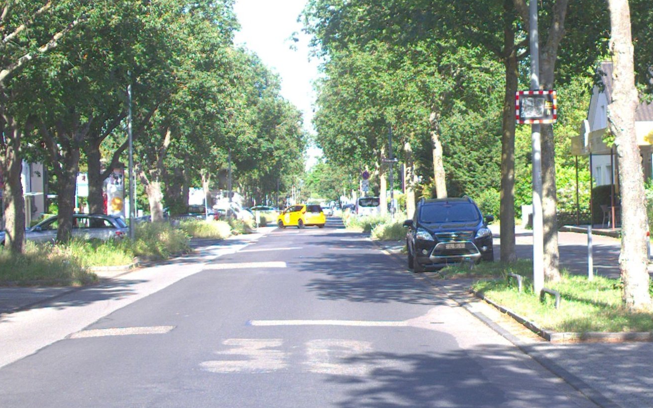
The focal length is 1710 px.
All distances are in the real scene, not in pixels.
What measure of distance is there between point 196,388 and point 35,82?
29086mm

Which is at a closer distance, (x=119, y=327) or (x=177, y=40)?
(x=119, y=327)

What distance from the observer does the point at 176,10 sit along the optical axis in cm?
3738

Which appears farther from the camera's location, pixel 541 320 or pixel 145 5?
pixel 145 5

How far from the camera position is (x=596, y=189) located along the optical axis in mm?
70085

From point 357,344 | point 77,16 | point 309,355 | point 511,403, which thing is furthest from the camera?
point 77,16

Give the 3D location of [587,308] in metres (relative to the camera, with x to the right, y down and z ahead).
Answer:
(3.23, 1.29, 21.08)

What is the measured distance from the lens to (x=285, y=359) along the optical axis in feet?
54.7

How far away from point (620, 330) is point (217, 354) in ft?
14.4

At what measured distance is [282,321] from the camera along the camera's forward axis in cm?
2238

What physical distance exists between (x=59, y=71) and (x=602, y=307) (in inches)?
918

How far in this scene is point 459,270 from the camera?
116ft

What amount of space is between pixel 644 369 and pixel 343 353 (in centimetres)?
340

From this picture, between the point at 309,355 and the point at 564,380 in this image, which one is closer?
the point at 564,380

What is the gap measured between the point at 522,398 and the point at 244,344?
555cm

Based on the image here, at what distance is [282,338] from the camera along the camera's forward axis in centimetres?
1922

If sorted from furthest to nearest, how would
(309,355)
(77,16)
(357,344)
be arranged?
(77,16), (357,344), (309,355)

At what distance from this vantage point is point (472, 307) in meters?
25.5

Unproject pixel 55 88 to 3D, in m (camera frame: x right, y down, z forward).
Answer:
(-6.84, -2.90, 43.42)

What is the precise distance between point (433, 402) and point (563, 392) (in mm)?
1302

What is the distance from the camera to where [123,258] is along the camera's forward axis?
4444 cm

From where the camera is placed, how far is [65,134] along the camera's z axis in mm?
52761

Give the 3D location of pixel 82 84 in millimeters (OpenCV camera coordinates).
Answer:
(-6343, -3089, 44637)
